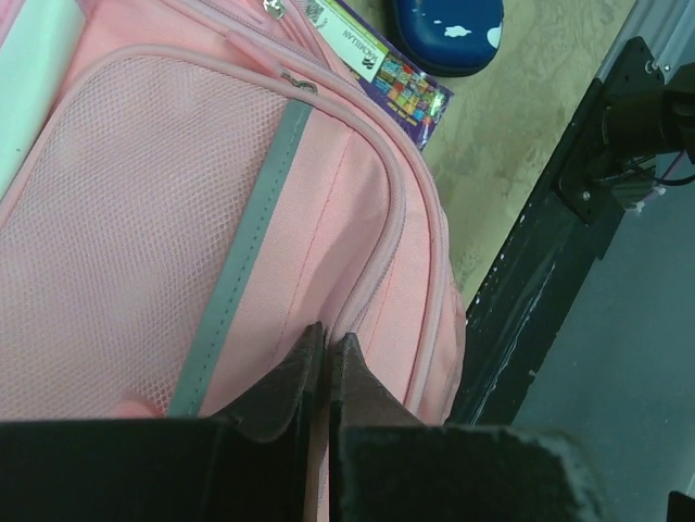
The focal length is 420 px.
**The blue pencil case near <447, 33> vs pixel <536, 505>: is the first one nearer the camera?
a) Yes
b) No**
b

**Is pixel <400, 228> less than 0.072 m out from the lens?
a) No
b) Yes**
a

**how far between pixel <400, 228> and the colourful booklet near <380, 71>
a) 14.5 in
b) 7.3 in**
b

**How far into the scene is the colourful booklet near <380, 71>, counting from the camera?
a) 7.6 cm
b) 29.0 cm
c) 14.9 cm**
b

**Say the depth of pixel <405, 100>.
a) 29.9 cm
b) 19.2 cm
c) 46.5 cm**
a

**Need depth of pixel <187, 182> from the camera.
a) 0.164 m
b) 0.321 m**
a

